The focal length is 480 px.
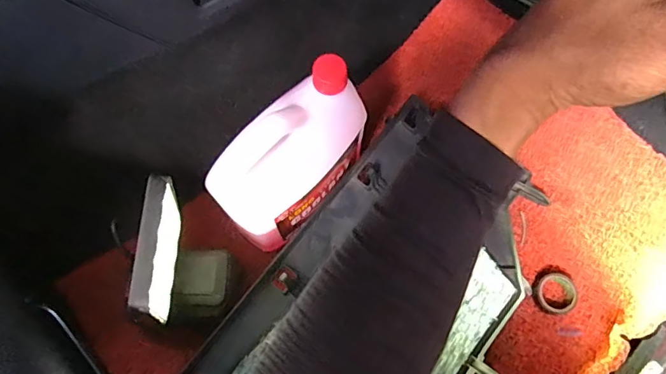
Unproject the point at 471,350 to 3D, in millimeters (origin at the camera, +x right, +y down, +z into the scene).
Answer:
(139, 165, 485)

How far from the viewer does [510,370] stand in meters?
0.520

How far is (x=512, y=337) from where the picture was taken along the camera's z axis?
20.98 inches

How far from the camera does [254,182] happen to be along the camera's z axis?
0.434 m

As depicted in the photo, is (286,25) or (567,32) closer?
(567,32)

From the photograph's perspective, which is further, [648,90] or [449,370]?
[449,370]

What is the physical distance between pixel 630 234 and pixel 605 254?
0.035 metres

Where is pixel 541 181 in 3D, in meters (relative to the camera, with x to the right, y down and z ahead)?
(0.251, -0.007, 0.581)

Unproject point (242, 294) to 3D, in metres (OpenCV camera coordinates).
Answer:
(-0.090, 0.108, 0.485)

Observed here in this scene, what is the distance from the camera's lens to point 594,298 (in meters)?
0.543

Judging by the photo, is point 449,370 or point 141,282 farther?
point 449,370

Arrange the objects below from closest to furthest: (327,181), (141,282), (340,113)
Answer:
(141,282)
(340,113)
(327,181)

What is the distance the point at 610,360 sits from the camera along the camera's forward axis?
489 millimetres

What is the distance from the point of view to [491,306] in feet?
1.639

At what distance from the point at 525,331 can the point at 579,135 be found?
0.773 ft

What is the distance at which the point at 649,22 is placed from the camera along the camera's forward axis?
7.06 inches

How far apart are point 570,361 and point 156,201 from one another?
17.96 inches

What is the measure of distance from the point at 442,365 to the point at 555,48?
36.1 centimetres

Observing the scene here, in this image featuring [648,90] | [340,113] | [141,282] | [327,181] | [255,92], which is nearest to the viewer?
[648,90]

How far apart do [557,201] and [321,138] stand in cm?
31.1

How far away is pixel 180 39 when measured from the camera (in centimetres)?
46.5

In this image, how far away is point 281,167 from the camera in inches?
17.45

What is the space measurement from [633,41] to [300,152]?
0.303 metres
